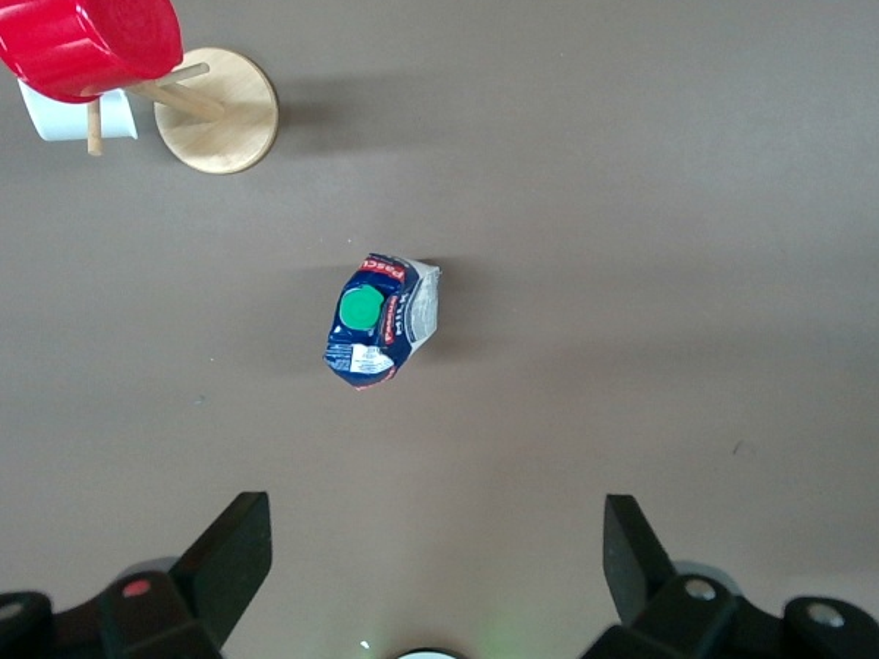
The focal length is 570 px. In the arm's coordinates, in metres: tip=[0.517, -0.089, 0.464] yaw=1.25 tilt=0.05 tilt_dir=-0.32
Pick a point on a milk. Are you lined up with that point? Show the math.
Milk: at (378, 319)
Spot straight below the gripper: (464, 310)
Gap right in the picture ~ -0.064 m
Gap up in the picture ~ 0.020 m
Picture right, in the arm's axes = (cos(yaw), sin(yaw)) = (cos(1.25), sin(1.25)) = (0.315, 0.949)
Picture up, in the arm's axes = (-sin(yaw), cos(yaw)) = (-0.949, 0.315)
Move = gap right * picture right + gap up * picture up = -0.064 * (0.315, 0.949) + 0.020 * (-0.949, 0.315) = (-0.039, -0.054) m
Goal = tip + move = (0.517, -0.089) + (-0.039, -0.054) = (0.478, -0.143) m
Length of the move = sqrt((-0.039)**2 + (-0.054)**2) = 0.067 m
Lined up (within 0.02 m)? 0.067 >= 0.02, so no
